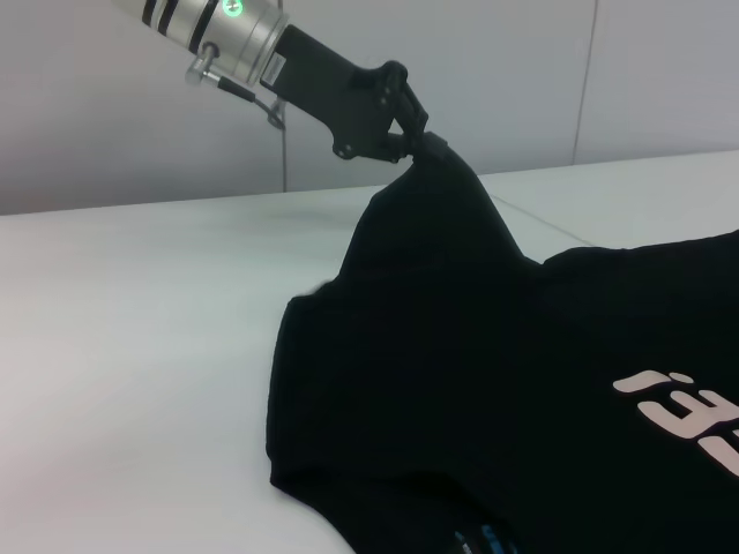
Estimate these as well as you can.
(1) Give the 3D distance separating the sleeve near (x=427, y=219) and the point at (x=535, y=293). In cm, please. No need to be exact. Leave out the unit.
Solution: 10
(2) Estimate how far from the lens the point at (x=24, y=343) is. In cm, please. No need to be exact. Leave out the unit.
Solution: 43
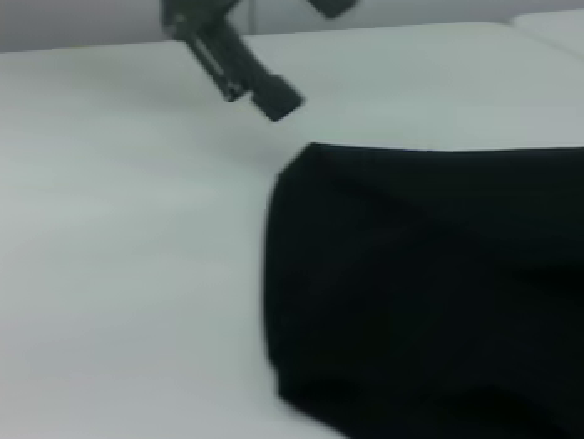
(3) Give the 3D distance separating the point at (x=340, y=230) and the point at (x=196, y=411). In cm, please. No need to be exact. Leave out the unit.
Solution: 14
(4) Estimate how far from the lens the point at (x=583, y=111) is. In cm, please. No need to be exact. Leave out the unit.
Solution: 63
